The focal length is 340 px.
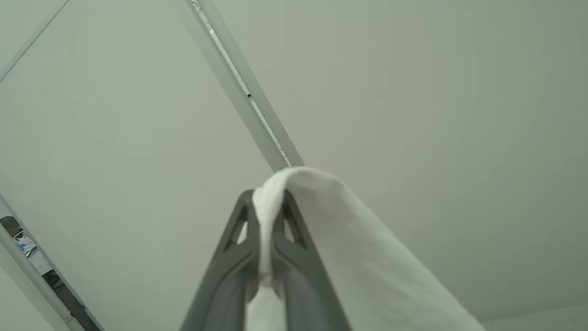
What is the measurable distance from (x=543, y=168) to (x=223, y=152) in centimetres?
64.5

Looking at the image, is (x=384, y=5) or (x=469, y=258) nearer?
(x=384, y=5)

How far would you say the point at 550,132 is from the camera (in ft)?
2.172

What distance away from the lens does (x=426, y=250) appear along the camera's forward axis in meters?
0.795

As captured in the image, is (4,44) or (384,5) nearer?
(384,5)

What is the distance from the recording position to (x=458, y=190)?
0.736 metres

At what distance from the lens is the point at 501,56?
64.0cm

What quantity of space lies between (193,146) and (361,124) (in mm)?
399

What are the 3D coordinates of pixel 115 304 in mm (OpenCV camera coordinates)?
(-623, 488, 1125)

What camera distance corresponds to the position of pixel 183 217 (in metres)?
0.920

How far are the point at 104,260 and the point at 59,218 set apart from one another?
203 mm

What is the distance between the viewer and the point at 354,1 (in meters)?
0.660

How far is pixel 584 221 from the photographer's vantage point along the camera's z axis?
69.7 cm

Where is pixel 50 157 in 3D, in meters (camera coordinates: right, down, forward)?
(-0.734, -0.025, 0.951)

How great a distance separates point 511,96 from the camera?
0.657m

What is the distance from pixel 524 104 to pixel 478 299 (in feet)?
1.424

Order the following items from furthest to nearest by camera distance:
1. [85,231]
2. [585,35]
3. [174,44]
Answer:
[85,231] > [174,44] > [585,35]
